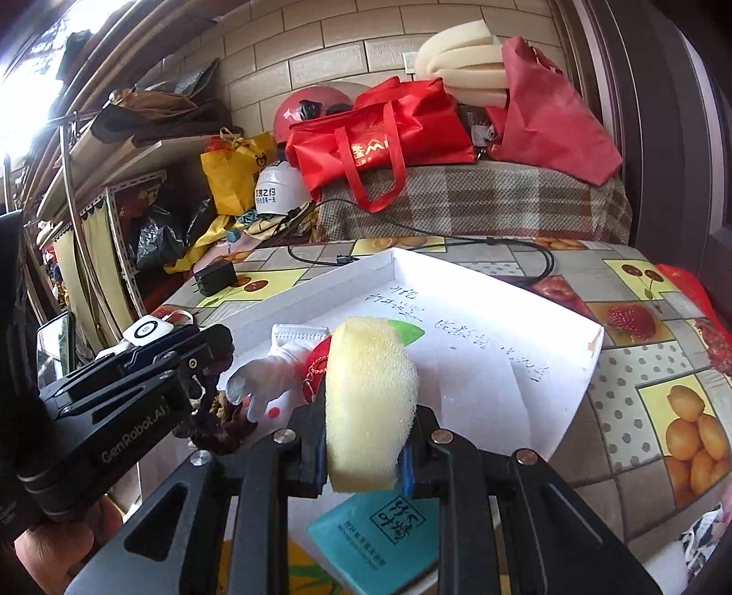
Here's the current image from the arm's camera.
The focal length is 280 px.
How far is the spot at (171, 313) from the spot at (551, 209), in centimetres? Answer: 70.3 cm
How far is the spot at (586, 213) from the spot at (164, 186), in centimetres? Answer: 129.7 cm
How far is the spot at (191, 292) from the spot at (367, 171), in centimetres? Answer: 41.4 cm
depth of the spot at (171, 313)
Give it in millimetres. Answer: 350 mm
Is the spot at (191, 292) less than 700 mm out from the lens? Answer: yep
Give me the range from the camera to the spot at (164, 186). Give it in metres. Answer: 0.799 m
